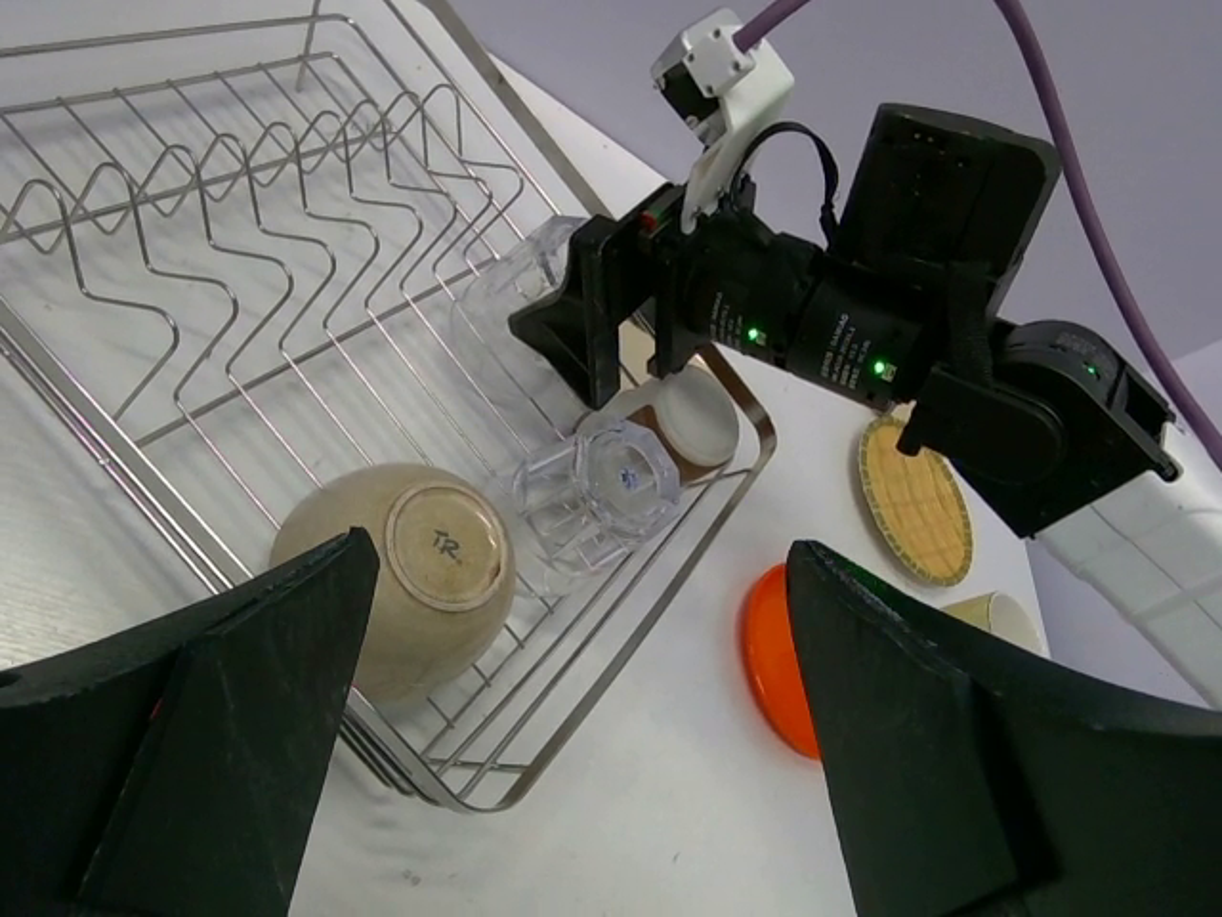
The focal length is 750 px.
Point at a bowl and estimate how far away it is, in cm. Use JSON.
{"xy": [443, 597], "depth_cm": 31.8}
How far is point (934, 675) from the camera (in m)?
0.083
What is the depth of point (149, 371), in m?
0.340
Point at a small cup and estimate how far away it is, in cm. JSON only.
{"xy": [995, 612], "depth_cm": 56.6}
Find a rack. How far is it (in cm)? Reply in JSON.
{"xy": [243, 234], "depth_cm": 42.8}
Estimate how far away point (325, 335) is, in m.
0.435
